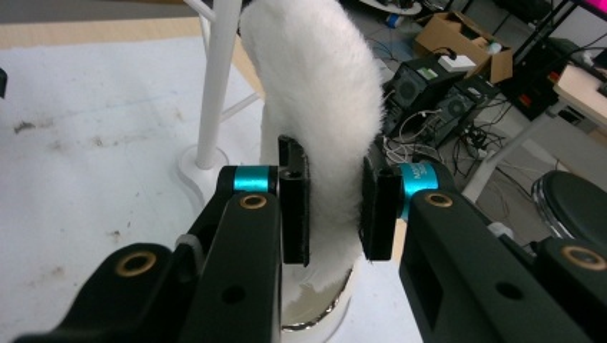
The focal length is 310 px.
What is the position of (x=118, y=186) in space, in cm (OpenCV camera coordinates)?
(-19.4, 1.6, 32.5)

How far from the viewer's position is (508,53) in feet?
7.269

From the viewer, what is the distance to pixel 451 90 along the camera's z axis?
1.513 metres

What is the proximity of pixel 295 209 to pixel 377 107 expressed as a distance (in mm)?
45

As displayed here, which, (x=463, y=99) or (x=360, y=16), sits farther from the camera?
(x=360, y=16)

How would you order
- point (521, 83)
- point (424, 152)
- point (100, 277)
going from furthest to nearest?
point (521, 83) → point (424, 152) → point (100, 277)

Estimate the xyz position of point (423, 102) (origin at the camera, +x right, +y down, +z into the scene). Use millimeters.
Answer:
(577, -333, 1497)

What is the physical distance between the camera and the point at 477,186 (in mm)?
1516

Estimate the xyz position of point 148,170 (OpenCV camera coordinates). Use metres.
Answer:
(-0.174, 0.000, 0.348)

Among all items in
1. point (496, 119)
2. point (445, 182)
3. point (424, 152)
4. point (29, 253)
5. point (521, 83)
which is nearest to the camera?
point (445, 182)

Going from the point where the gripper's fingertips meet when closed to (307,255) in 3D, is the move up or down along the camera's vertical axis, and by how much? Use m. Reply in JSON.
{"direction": "down", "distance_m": 0.019}

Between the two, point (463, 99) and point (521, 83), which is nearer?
point (463, 99)

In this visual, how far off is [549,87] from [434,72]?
1.362m

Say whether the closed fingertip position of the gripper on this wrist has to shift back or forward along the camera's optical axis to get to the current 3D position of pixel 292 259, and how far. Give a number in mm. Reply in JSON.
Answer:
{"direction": "back", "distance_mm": 19}

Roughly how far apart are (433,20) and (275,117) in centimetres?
259.6

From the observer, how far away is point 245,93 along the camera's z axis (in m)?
0.482

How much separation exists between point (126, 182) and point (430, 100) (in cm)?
148.2

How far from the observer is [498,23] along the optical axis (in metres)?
2.620

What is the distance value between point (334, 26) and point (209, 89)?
0.203m

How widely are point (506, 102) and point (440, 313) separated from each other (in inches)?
111.79

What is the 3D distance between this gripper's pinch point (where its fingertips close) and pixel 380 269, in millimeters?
282

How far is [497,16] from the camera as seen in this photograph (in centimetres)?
263.4

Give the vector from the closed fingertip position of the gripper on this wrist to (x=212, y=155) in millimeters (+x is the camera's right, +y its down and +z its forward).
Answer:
(-109, -24, 231)

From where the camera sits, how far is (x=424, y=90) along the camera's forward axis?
4.615 ft

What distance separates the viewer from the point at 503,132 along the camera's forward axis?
6.769 feet

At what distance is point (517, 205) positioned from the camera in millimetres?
1624

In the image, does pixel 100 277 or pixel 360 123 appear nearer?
pixel 100 277
